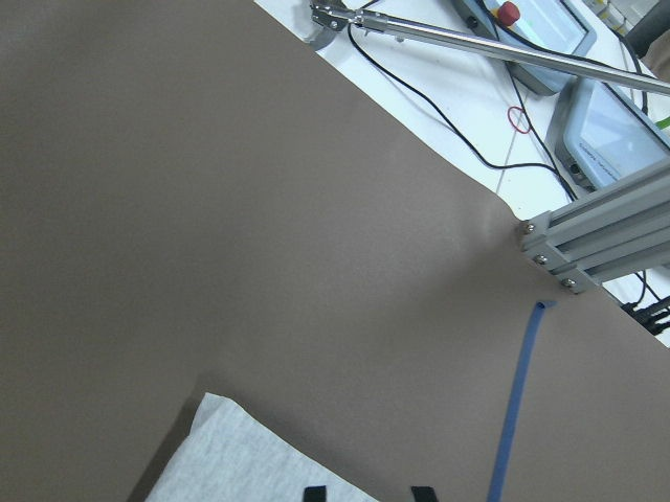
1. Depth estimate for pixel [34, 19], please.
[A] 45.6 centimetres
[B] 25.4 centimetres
B
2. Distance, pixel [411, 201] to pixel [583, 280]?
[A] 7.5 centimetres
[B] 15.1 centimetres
B
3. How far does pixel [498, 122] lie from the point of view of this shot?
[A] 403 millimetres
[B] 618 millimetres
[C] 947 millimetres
B
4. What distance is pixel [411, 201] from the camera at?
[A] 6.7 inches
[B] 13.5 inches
B
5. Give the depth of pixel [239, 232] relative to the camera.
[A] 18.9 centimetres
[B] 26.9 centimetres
B
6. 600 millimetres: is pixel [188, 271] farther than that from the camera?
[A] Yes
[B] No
B
